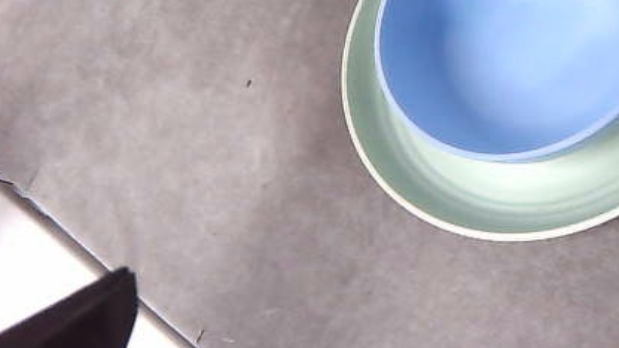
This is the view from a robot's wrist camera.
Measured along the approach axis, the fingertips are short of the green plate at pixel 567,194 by 17.3cm.
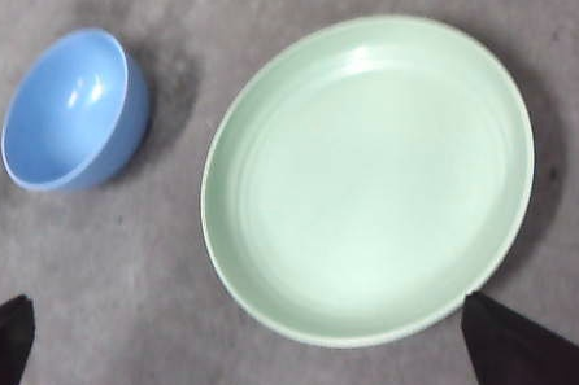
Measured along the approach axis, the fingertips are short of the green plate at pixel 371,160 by 22.8cm.
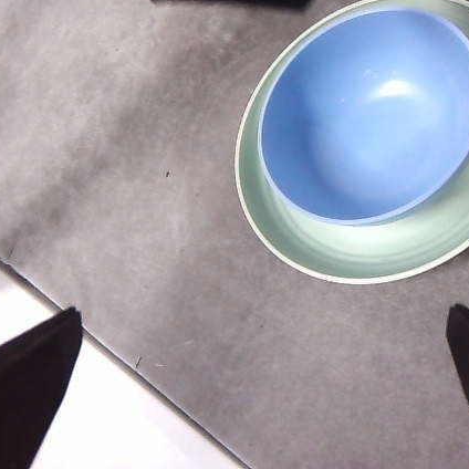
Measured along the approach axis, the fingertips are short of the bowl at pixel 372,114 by 24.2cm.
